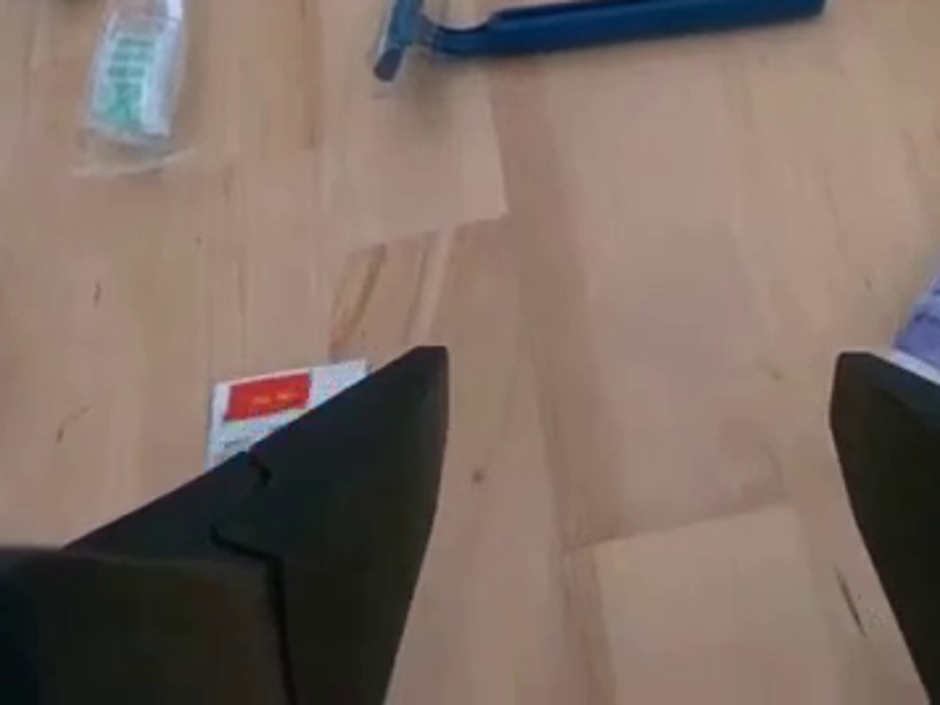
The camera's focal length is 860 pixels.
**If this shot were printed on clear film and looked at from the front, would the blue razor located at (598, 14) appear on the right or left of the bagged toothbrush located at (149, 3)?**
Right

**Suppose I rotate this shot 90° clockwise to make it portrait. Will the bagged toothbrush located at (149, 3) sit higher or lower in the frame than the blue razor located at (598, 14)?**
Higher

